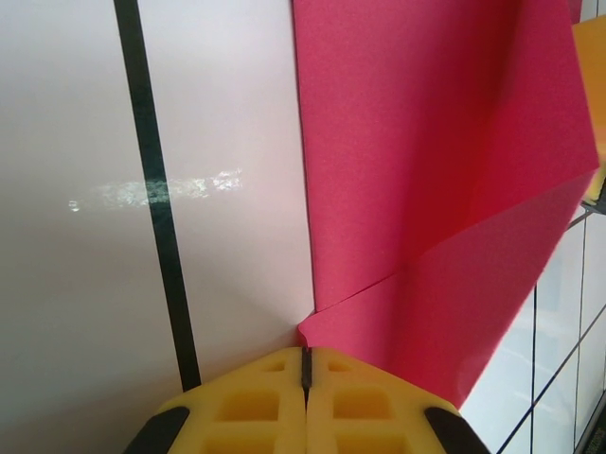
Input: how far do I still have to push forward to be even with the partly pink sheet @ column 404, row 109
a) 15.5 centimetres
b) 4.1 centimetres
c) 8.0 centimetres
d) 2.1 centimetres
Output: b
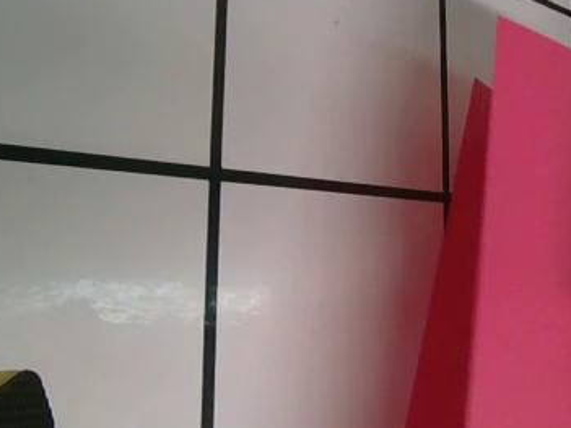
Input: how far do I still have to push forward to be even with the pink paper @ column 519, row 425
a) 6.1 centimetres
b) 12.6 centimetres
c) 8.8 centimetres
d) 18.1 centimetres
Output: a
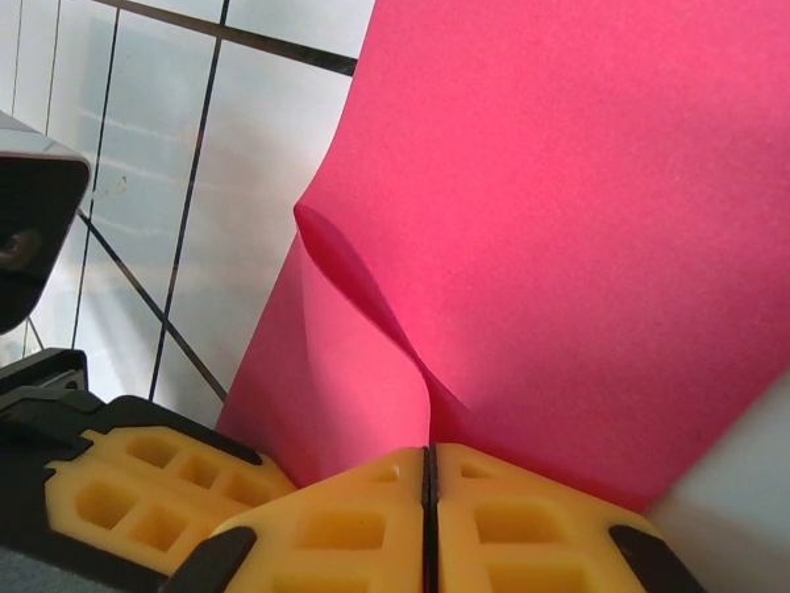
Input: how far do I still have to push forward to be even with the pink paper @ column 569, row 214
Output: 0.9 centimetres
